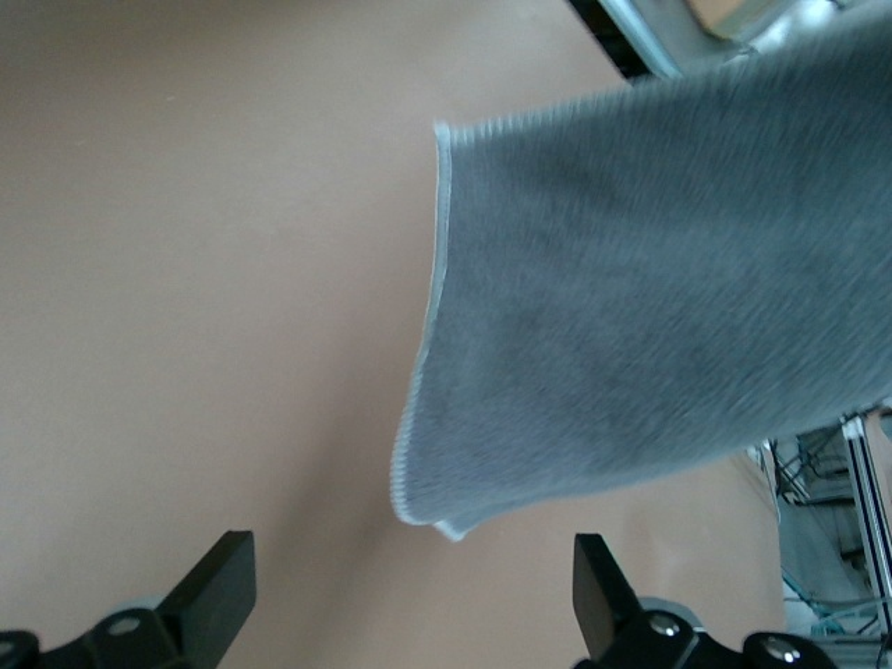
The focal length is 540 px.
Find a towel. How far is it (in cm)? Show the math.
Pixel: (661, 285)
Edges: (600, 95), (693, 464)
Span in pixels = √((693 - 600)² + (464 - 95)²) = 381 px
Physical span ≈ 15.0 cm
Distance from the camera = focal length × physical span / span in pixels = 540 × 15.0 / 381 = 21.3 cm
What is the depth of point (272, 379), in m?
0.42
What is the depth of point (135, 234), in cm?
39.8
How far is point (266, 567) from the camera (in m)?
0.36
